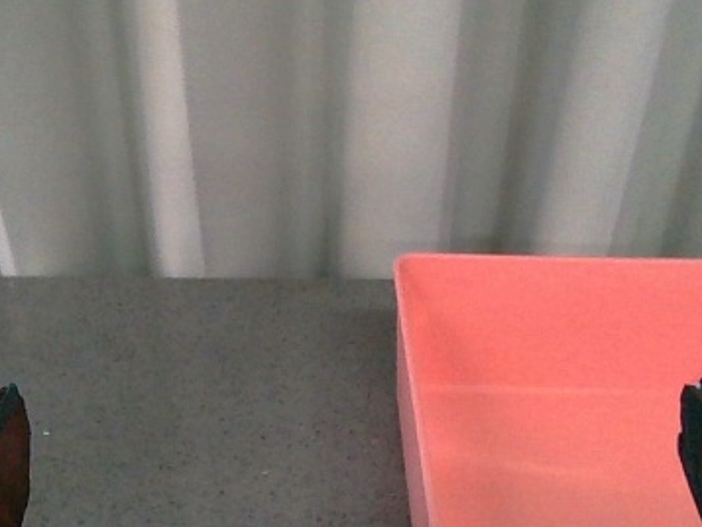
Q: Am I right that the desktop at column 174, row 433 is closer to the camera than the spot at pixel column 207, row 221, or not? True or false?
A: True
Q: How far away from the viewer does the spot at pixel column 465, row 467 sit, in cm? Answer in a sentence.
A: The spot at pixel column 465, row 467 has a depth from the camera of 49.9cm.
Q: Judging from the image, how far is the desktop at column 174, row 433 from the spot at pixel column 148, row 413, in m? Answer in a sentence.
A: The segment joining the desktop at column 174, row 433 and the spot at pixel column 148, row 413 has a length of 0.028m.
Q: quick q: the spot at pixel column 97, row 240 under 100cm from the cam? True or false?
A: True
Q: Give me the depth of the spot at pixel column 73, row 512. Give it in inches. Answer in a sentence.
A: Seen from the camera, the spot at pixel column 73, row 512 lies at a depth of 17.7in.
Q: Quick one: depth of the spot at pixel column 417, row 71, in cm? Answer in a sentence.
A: From the lens, the spot at pixel column 417, row 71 is about 58.7cm away.
